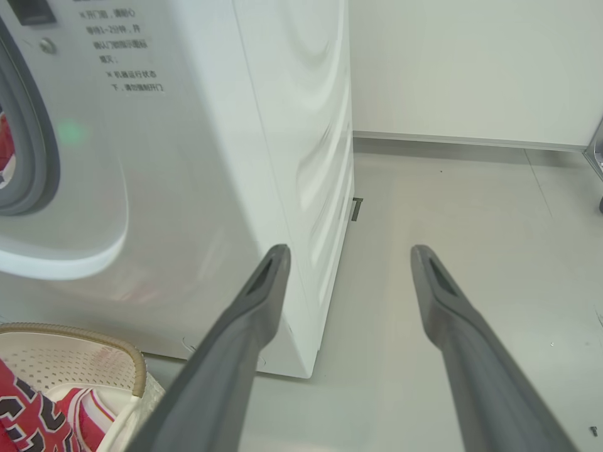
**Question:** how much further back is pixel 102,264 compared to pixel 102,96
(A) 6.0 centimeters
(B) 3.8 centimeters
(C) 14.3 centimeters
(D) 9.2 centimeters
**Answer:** (C) 14.3 centimeters

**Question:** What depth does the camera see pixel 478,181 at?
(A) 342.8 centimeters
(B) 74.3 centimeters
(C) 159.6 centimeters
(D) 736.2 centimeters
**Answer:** (B) 74.3 centimeters

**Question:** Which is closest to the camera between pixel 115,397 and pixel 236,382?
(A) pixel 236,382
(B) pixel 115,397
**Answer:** (A) pixel 236,382

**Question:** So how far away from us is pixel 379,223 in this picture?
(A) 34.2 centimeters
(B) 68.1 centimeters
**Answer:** (B) 68.1 centimeters

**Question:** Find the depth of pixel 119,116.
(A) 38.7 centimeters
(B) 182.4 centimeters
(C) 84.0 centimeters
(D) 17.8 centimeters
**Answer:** (D) 17.8 centimeters

